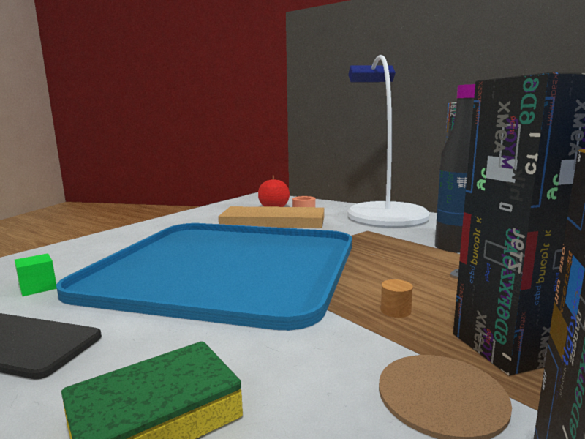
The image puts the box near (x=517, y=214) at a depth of 292 mm.
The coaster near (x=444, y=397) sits 286 mm from the camera.
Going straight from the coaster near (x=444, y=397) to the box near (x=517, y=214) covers 139 mm.
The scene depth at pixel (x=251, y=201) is 965 mm.
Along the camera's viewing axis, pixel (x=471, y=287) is 345 mm out.
